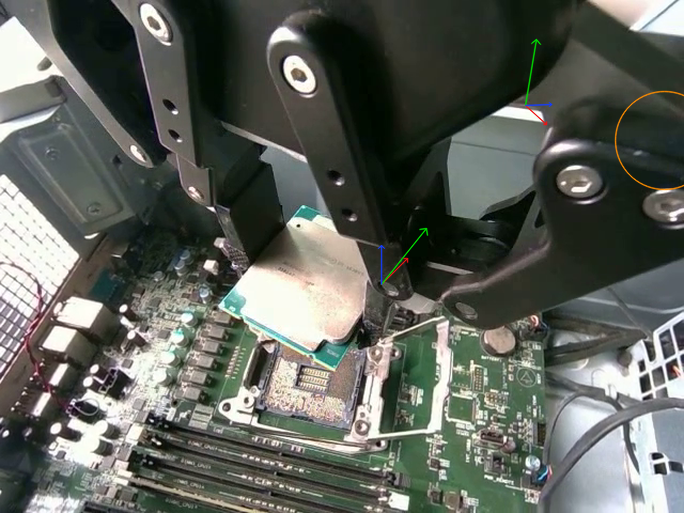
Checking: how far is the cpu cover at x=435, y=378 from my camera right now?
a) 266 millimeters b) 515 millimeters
a)
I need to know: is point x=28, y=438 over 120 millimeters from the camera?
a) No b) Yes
b)
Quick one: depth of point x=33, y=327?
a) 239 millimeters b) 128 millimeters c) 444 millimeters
a)
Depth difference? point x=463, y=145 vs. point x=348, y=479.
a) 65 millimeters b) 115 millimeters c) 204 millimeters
b)
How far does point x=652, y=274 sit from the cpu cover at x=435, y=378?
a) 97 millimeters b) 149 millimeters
b)
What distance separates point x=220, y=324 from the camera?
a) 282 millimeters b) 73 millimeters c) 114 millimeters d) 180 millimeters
a)
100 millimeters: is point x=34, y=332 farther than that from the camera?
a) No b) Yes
b)
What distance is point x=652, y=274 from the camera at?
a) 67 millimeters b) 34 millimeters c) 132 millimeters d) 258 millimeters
d)
